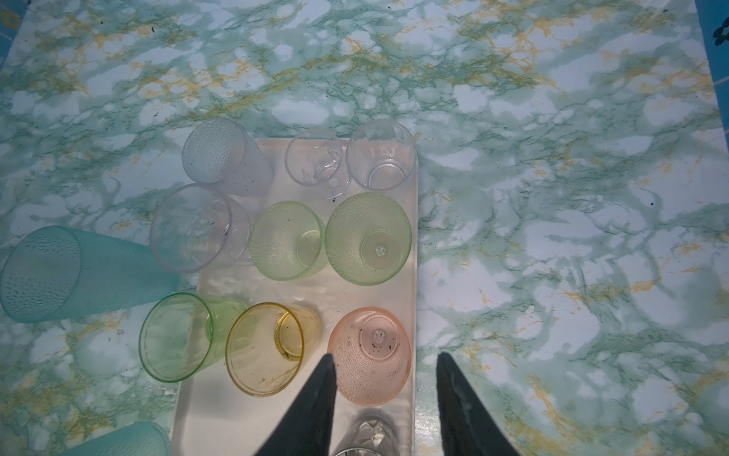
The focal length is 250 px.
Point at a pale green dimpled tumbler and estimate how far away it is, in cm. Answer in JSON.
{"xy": [368, 238], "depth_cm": 22.2}
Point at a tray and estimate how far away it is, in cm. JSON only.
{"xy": [226, 421], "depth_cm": 29.1}
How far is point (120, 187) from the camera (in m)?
0.371
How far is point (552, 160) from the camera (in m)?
0.326
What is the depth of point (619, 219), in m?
0.304
